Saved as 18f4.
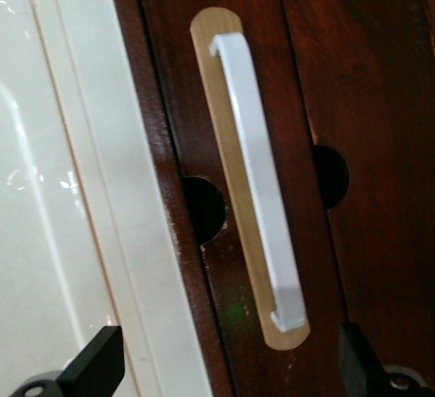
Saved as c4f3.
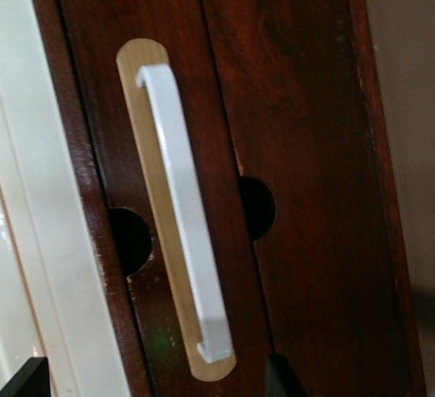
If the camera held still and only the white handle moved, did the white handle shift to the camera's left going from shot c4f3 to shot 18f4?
no
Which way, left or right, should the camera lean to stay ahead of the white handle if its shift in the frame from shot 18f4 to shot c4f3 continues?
left
